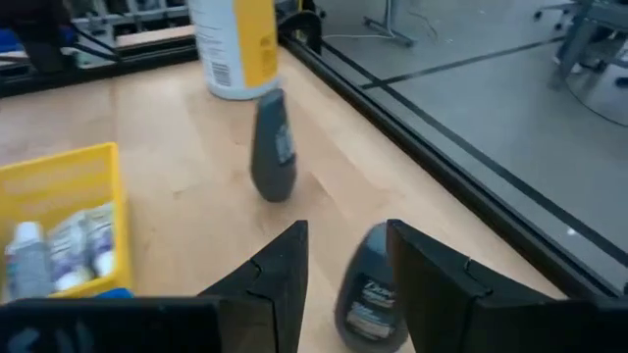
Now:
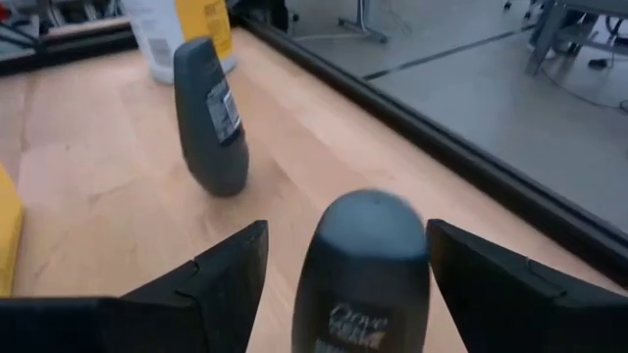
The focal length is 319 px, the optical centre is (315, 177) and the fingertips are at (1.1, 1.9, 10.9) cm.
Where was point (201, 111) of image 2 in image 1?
[270, 142]
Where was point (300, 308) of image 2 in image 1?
[345, 285]
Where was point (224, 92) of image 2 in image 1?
[286, 128]
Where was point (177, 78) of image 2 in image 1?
[258, 120]
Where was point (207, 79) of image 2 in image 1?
[278, 121]
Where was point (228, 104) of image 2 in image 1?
[288, 137]
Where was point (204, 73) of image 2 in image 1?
[277, 117]
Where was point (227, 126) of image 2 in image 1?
[286, 152]
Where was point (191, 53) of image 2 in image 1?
[269, 104]
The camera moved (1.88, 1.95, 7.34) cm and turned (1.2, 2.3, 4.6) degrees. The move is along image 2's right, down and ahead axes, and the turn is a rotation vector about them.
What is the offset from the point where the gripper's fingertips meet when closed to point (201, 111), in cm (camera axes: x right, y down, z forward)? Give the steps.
Same point in image 1: (270, 142)
Lens distortion: small
Corrected for the turn = (270, 142) rotated by (-1.2, -2.3, -4.6) degrees = (255, 153)
Parallax in x = 255 - 201 = 54 px
Pixels from centre = 255 - 315 = -60 px
Depth = (focal length × move right - pixels from centre × move ahead) / parallax = (319 × 1.88 - (-60) × 7.34) / 54 = (599.72 - (-440.4)) / 54 = 1040.12 / 54 = 19.3 cm
Right of the camera = (x - centre x) × depth / focal length = (201 - 315) × 19.3 / 319 = -6.9 cm
Down from the camera = (y - centre y) × depth / focal length = (111 - 177) × 19.3 / 319 = -4.0 cm
From the fingertips = (right, down, depth) - fingertips = (-6.9, -4.0, 19.3) - (1.1, 1.9, 10.9) = (-8.0, -5.9, 8.4) cm
Between the fingers? no
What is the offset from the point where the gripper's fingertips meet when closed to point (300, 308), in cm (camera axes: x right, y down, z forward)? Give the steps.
Same point in image 1: (345, 285)
Lens distortion: small
Corrected for the turn = (345, 285) rotated by (-1.2, -2.3, -4.6) degrees = (341, 290)
Parallax in x = 341 - 300 = 41 px
Pixels from centre = 341 - 315 = 26 px
Depth = (focal length × move right - pixels from centre × move ahead) / parallax = (319 × 1.88 - 26 × 7.34) / 41 = (599.72 - 190.84) / 41 = 408.88 / 41 = 10.0 cm
Right of the camera = (x - centre x) × depth / focal length = (300 - 315) × 10.0 / 319 = -0.5 cm
Down from the camera = (y - centre y) × depth / focal length = (308 - 177) × 10.0 / 319 = 4.1 cm
From the fingertips = (right, down, depth) - fingertips = (-0.5, 4.1, 10.0) - (1.1, 1.9, 10.9) = (-1.6, 2.2, -0.9) cm
Between the fingers? maybe
